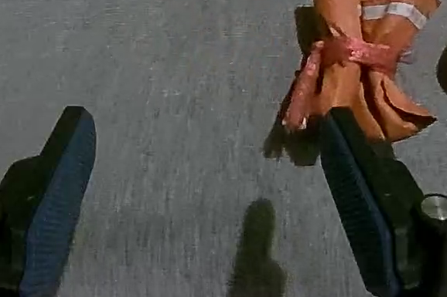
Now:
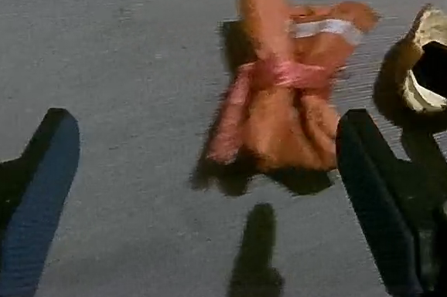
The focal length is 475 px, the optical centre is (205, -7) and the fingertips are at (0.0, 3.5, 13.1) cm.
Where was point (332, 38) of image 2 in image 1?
[399, 20]
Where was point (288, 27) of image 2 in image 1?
[357, 10]
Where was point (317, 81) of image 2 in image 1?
[384, 58]
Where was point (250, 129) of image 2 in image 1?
[321, 102]
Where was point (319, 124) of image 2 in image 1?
[385, 98]
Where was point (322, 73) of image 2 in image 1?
[388, 52]
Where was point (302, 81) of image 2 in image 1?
[370, 58]
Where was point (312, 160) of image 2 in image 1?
[379, 131]
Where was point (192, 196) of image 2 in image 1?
[264, 163]
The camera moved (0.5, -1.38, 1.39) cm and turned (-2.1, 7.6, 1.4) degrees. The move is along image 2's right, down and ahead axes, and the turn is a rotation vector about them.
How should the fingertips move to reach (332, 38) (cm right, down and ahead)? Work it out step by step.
Same point in image 1: (399, 20)
Lens distortion: large, but it mostly cancels out here
With the camera's turn undone = (399, 20) rotated by (2.1, -7.6, -1.4) degrees = (329, -2)
Parallax in y = -2 - 38 = -40 px
Pixels from centre = -2 - (-7) = 5 px
Depth = (focal length × move down - pixels from centre × move ahead) / parallax = (475 × (-1.38) - 5 × 1.39) / (-40) = (-655.5 - 6.95) / (-40) = -662.45 / (-40) = 16.6 cm
Right of the camera ≈ 4.6 cm
Down from the camera ≈ 1.6 cm
Offset = (right, down, depth) - fingertips = (4.6, 1.6, 16.6) - (0.0, 3.5, 13.1) = (4.6, -1.9, 3.5) cm
Between the fingers? no
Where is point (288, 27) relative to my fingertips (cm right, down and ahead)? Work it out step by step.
Same point in image 1: (357, 10)
Lens distortion: small
With the camera's turn undone = (357, 10) rotated by (2.1, -7.6, -1.4) degrees = (290, -11)
Parallax in y = -11 - 27 = -38 px
Pixels from centre = -11 - (-7) = -4 px
Depth = (focal length × move down - pixels from centre × move ahead) / parallax = (475 × (-1.38) - (-4) × 1.39) / (-38) = (-655.5 - (-5.56)) / (-38) = -649.94 / (-38) = 17.1 cm
Right of the camera = (x - centre x) × depth / focal length = (288 - 205) × 17.1 / 475 = 3.0 cm
Down from the camera = (y - centre y) × depth / focal length = (27 - (-7)) × 17.1 / 475 = 1.2 cm
Offset = (right, down, depth) - fingertips = (3.0, 1.2, 17.1) - (0.0, 3.5, 13.1) = (3.0, -2.3, 4.0) cm
Between the fingers? no
